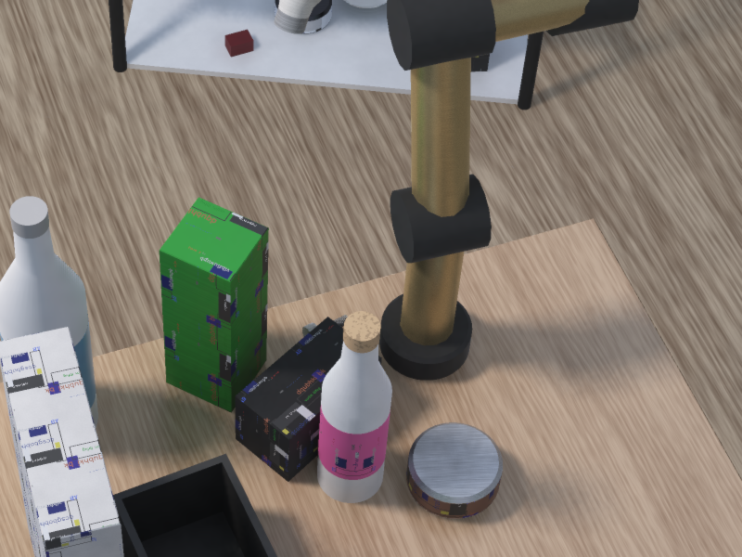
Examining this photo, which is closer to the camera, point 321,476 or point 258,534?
point 258,534

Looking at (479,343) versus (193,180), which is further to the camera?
(193,180)

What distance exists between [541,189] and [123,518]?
1.274 m

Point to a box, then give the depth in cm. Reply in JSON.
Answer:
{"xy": [214, 303], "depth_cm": 171.9}

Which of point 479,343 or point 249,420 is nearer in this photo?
point 249,420

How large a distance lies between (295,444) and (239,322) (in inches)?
4.65

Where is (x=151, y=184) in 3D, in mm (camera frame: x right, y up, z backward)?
(-306, 131, -2792)

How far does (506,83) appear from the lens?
2.928 meters

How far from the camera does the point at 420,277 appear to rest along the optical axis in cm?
178.1

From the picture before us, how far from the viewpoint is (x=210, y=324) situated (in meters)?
1.748

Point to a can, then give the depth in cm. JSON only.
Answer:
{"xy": [454, 470], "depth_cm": 177.9}

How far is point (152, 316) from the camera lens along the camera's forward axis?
265.6 centimetres

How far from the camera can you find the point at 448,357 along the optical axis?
1.855 metres

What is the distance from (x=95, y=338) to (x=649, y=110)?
885 mm

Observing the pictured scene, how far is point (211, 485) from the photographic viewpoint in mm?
1735

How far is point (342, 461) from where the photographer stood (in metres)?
1.740

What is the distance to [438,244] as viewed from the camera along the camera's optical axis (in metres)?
1.723

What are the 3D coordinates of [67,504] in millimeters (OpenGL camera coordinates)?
(-220, -164, -1451)

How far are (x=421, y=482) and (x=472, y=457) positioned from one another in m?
0.053
